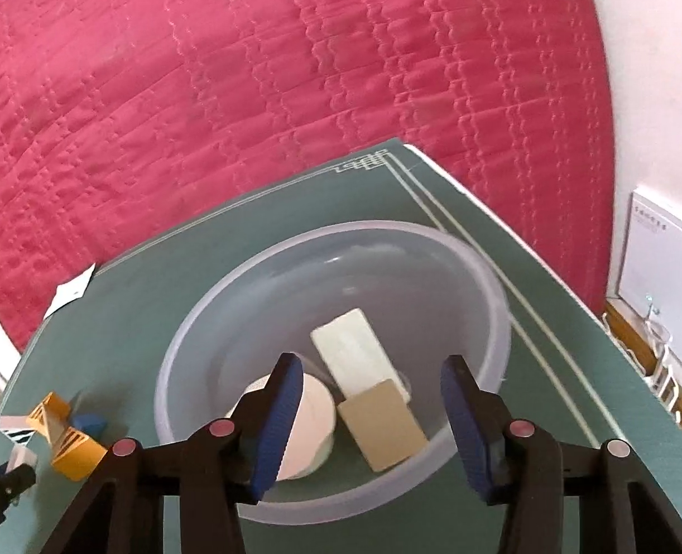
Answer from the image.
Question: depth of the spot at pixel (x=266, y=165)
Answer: 54.6 cm

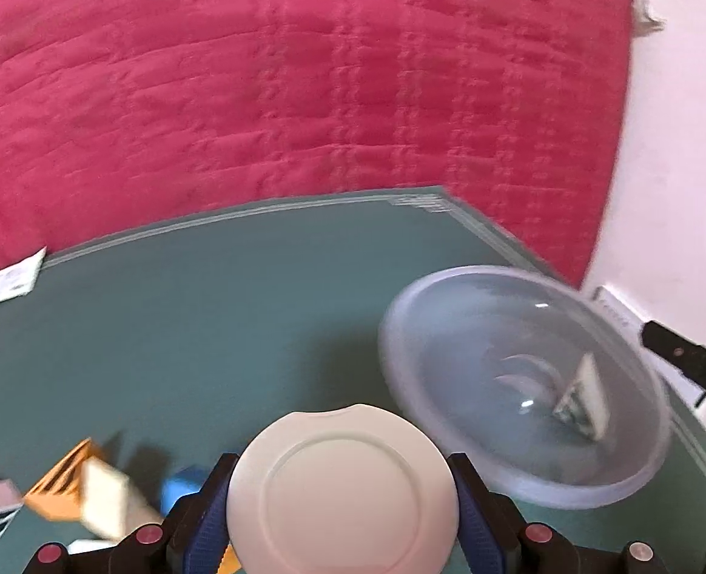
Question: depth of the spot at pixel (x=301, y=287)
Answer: 34.2 cm

